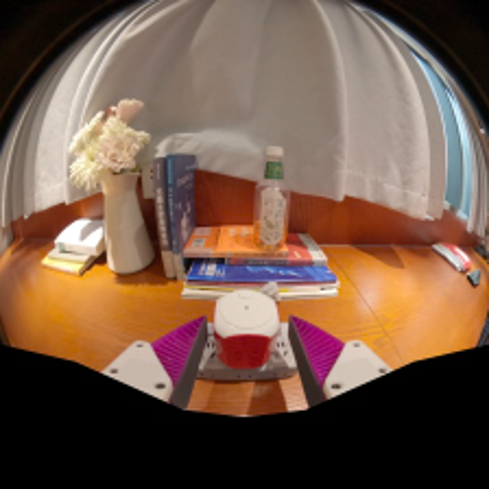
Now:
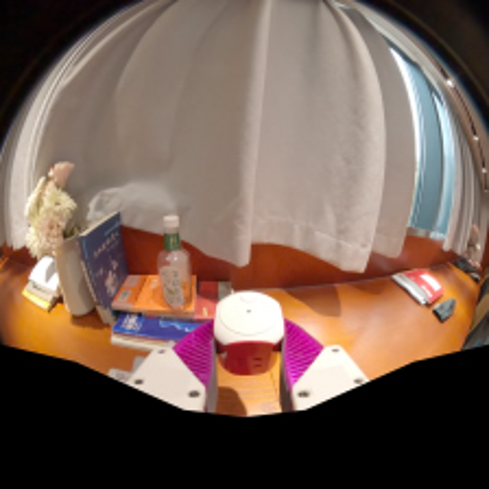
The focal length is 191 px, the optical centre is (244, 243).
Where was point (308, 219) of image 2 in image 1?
[377, 173]
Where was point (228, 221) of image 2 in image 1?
[328, 156]
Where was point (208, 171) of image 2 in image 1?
[300, 117]
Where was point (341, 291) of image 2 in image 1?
[398, 251]
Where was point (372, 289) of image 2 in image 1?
[420, 252]
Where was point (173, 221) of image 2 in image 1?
[277, 150]
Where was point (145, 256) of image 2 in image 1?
[219, 204]
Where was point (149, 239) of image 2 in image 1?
[227, 184]
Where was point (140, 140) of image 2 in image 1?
[220, 91]
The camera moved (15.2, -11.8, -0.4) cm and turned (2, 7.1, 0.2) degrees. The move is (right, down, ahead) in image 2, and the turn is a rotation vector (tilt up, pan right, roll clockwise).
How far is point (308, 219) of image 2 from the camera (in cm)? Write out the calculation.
Match in image 1: (377, 173)
Lens distortion: too large to triangulate
Estimated depth: about 45.3 cm
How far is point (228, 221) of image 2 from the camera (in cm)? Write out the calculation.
Match in image 1: (328, 156)
Lens distortion: too large to triangulate
Estimated depth: about 34.8 cm
